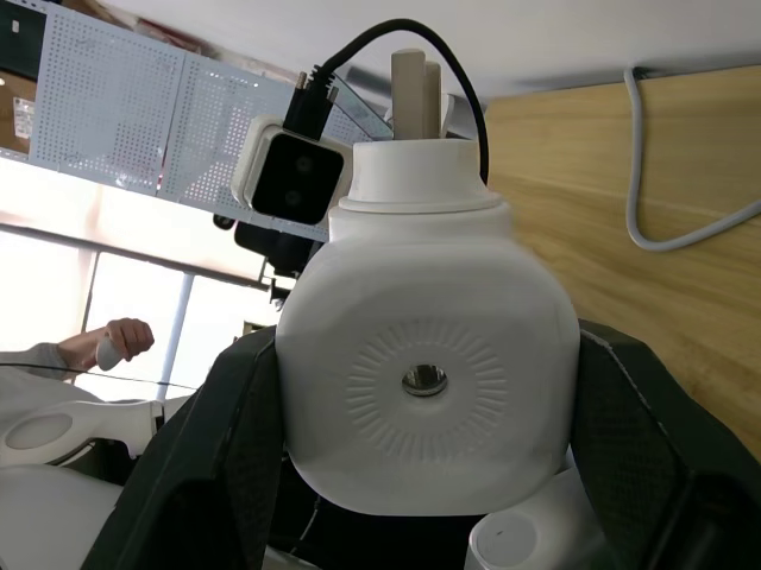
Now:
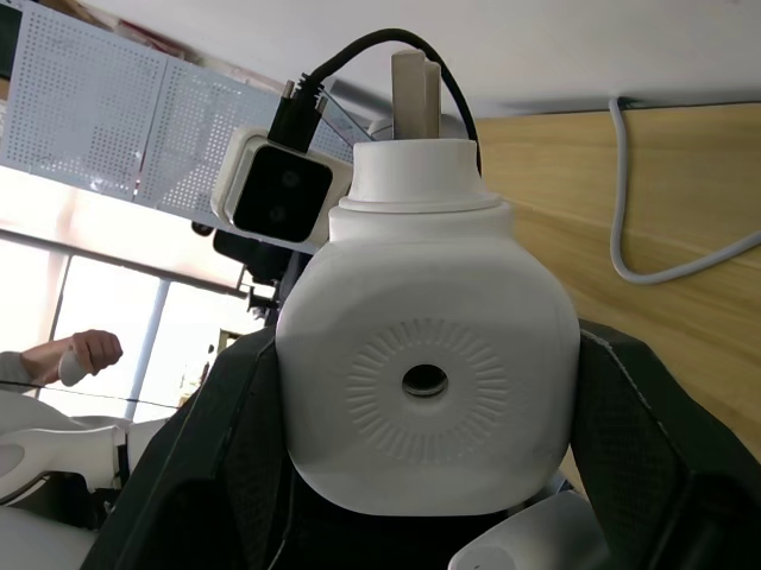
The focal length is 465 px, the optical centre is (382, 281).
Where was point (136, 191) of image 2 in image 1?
[159, 186]
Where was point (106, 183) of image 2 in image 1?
[130, 179]
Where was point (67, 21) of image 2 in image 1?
[88, 22]
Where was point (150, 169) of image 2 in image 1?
[172, 163]
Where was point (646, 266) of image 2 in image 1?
[662, 233]
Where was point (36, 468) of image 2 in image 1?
[83, 435]
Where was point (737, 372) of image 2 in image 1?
[753, 332]
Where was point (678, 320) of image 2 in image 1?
[694, 284]
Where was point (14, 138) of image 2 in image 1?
[43, 138]
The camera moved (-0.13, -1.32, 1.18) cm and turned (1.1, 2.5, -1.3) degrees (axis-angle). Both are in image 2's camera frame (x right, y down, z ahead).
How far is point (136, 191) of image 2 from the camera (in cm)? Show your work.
Match in image 1: (159, 186)
Lens distortion: small
Without the rotation = (159, 186) rotated by (-1.1, -2.5, 1.3) degrees = (137, 188)
Disparity in y = 188 − 191 = -3 px, too small to triangulate
Depth by eye ≈ 149.2 cm
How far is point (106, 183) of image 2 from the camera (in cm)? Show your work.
Match in image 1: (130, 179)
Lens distortion: small
Without the rotation = (130, 179) rotated by (-1.1, -2.5, 1.3) degrees = (107, 180)
Disparity in y = 180 − 183 = -3 px, too small to triangulate
Depth by eye ≈ 146.6 cm
